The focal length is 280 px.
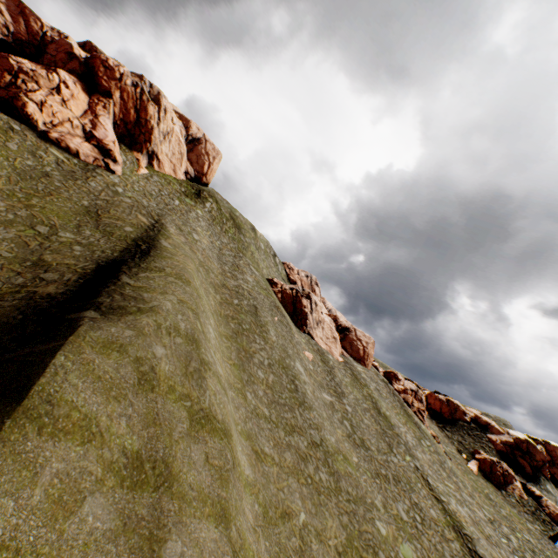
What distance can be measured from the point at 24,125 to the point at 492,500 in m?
76.5

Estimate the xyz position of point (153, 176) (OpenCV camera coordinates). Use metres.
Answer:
(-19.09, -15.63, 42.56)

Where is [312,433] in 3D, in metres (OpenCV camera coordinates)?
(2.95, 13.60, 24.52)

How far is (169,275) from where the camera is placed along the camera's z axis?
839 inches

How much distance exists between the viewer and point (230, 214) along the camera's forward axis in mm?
56062

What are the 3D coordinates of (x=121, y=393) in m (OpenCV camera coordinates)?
(-6.35, 4.63, 11.26)

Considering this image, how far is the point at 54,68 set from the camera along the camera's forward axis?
33875mm

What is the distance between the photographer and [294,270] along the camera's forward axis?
72812 millimetres

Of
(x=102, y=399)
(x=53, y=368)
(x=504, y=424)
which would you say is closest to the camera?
(x=53, y=368)

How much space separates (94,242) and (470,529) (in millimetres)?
44189

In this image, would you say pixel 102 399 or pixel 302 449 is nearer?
pixel 102 399

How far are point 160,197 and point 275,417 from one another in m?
32.5

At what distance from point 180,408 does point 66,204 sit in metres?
22.9

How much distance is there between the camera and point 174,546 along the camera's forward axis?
9156 mm

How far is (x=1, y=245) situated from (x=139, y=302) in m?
10.4

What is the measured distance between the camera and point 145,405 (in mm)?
11836

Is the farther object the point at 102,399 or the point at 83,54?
the point at 83,54

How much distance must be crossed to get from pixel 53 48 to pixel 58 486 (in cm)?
4979

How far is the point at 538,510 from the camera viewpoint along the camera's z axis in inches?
1714

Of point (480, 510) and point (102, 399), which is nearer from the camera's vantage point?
point (102, 399)

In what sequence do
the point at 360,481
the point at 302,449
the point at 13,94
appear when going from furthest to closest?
the point at 13,94
the point at 360,481
the point at 302,449

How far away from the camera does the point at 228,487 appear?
42.2ft

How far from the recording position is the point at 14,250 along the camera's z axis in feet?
59.7
